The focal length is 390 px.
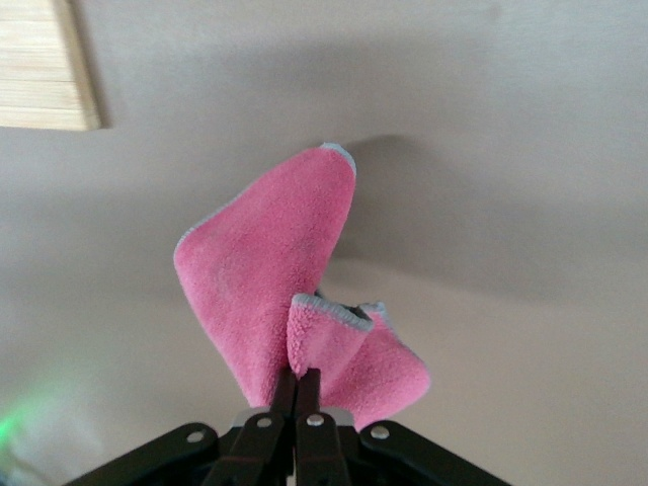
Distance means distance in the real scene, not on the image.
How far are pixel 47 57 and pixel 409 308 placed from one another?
0.377m

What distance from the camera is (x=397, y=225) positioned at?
322 millimetres

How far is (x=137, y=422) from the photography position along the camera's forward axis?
1.869ft

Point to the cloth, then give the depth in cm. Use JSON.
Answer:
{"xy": [274, 278], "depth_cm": 18.5}

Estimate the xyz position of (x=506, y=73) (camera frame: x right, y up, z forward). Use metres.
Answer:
(0.118, 0.112, 0.253)

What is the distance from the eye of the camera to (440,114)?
0.903 ft

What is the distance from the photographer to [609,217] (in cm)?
27.6

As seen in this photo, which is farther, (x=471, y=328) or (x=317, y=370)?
(x=471, y=328)

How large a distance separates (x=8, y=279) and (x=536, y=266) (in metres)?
0.603

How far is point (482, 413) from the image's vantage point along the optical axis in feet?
1.273

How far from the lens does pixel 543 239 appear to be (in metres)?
0.295

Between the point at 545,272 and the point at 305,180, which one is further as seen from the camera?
the point at 545,272

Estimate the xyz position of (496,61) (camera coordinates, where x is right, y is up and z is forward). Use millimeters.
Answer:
(110, 119, 252)

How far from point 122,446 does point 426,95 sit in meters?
0.672

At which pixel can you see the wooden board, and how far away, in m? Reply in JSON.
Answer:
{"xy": [45, 64], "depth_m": 0.328}

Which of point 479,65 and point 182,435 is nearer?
point 182,435

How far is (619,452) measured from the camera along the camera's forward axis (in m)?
0.365

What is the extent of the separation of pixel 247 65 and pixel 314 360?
236mm

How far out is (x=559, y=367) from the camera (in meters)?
0.341
